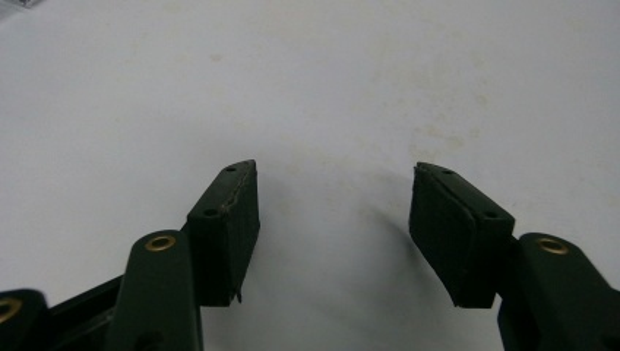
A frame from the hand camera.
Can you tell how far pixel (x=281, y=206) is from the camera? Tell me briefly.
It's 12.3 cm away.
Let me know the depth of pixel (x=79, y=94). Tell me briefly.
Roughly 13.7 cm.
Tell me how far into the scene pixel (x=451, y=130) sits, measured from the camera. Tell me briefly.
15.2 cm or so.
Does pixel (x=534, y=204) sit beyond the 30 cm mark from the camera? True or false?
false
